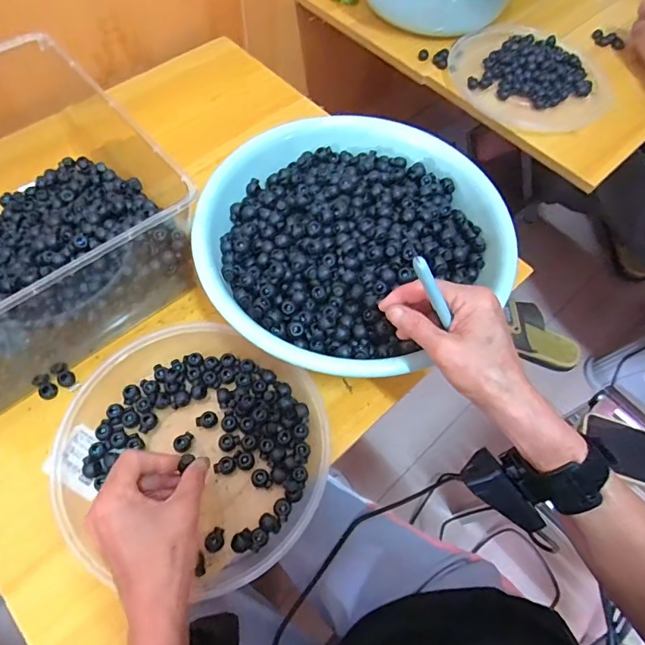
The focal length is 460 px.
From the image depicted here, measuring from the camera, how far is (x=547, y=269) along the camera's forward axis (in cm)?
139.1

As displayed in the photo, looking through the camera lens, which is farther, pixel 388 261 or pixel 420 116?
pixel 420 116

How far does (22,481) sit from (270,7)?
31.72 inches

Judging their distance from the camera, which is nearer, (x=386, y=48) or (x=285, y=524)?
(x=285, y=524)

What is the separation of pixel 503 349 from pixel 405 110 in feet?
3.160

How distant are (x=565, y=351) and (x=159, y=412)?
3.001 feet

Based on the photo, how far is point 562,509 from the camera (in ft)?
1.089

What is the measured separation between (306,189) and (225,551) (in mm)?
359

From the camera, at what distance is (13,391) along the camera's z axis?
1.390ft

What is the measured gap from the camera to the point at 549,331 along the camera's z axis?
105.8 centimetres

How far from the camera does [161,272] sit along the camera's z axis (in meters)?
0.451

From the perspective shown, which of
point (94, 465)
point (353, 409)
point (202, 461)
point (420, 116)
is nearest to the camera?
point (202, 461)

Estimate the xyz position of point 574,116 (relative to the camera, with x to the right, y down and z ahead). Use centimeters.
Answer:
(37.0, -30.2, 67.6)

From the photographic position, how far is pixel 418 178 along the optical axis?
501mm

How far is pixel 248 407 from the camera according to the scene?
435 mm

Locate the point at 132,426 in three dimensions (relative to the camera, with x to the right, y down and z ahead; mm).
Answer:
(-179, 98, 434)

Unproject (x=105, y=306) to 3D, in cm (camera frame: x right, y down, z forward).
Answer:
(-20.5, -1.5, 43.6)

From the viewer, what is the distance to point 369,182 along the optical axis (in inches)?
19.30

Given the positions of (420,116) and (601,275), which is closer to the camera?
(420,116)

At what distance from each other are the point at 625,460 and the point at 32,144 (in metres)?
0.908

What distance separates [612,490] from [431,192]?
1.045ft

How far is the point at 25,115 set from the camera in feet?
2.096

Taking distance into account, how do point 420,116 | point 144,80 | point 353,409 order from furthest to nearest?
point 420,116
point 144,80
point 353,409
